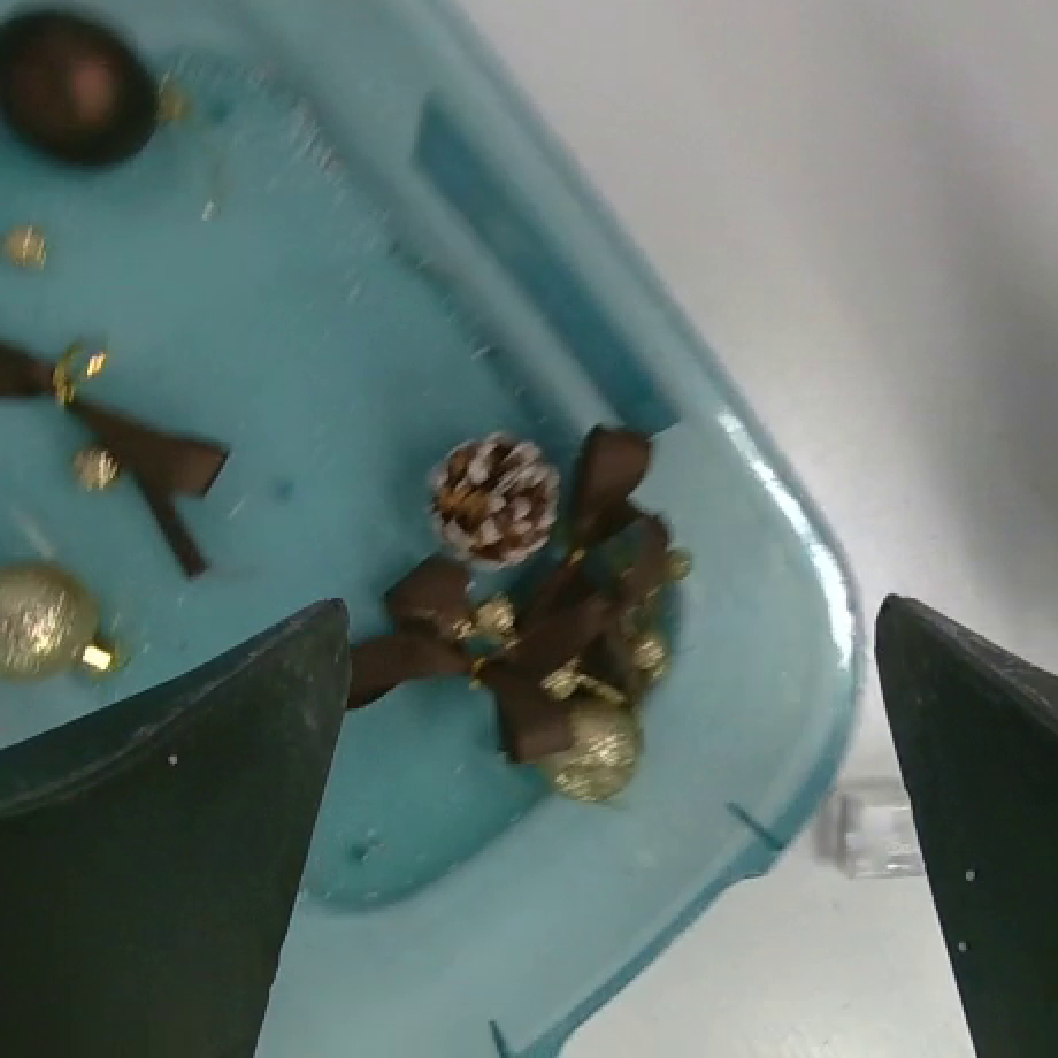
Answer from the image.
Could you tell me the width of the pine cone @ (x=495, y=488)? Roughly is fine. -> 43 millimetres.
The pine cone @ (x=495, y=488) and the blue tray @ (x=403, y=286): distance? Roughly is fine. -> 82 millimetres.
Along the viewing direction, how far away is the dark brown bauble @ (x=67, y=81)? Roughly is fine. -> 271 millimetres.
